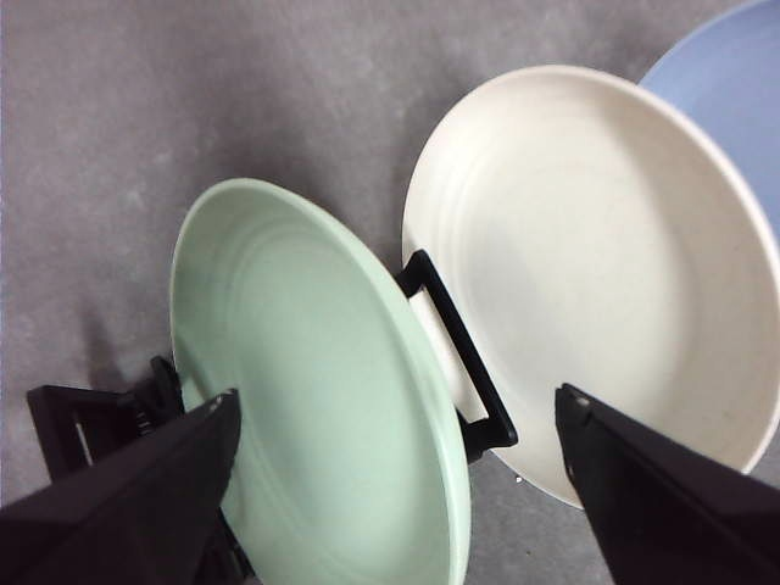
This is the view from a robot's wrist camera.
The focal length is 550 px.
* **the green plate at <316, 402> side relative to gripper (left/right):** left
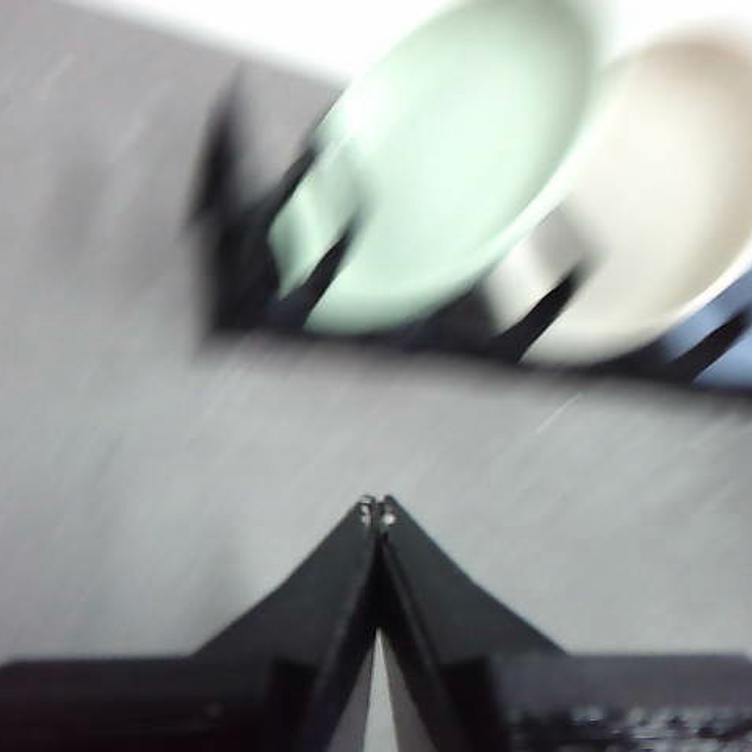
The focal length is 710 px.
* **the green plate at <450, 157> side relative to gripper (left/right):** right
